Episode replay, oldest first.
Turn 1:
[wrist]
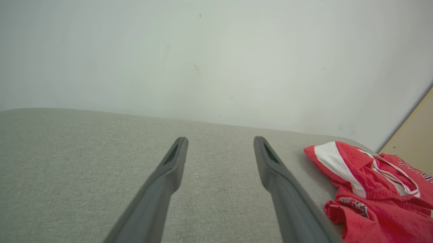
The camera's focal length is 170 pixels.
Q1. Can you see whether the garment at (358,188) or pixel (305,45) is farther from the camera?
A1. pixel (305,45)

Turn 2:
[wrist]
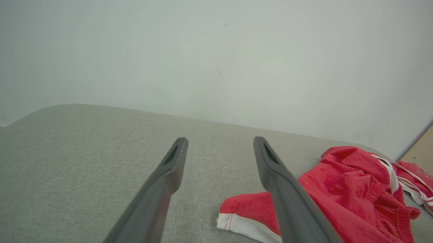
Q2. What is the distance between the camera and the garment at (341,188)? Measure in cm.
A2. around 23.3 centimetres

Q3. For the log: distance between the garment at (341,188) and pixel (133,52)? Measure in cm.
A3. around 57.6 centimetres

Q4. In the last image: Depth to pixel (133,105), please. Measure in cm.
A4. around 56.5 centimetres

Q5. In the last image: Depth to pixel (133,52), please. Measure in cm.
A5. around 48.6 centimetres

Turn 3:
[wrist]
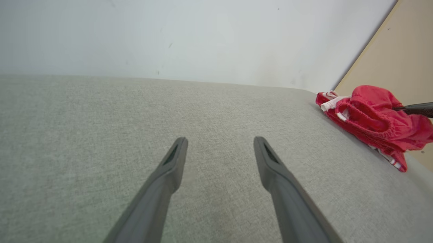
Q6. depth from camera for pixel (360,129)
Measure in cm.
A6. around 27.4 centimetres

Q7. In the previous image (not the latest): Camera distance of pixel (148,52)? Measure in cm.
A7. around 49.4 centimetres

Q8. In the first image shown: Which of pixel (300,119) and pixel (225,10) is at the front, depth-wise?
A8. pixel (225,10)

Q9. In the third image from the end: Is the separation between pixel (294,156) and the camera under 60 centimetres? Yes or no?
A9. yes

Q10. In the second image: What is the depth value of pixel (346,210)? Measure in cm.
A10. around 19.3 centimetres

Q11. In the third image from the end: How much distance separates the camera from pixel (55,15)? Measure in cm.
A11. around 37.5 centimetres

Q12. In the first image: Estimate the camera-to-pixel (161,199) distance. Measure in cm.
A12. around 6.7 centimetres

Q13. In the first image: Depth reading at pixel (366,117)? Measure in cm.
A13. around 81.7 centimetres

